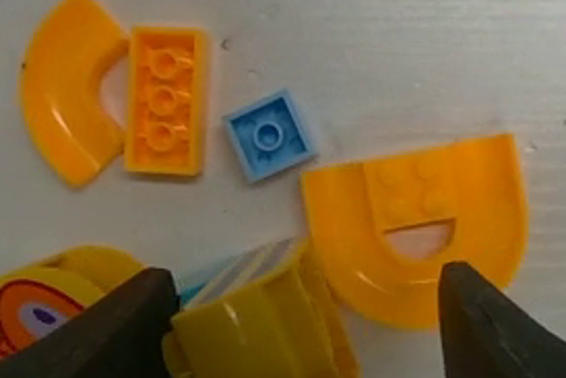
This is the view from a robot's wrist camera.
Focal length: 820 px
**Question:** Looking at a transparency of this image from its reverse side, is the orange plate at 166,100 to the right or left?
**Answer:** Right

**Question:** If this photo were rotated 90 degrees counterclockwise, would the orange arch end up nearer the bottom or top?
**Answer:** Top

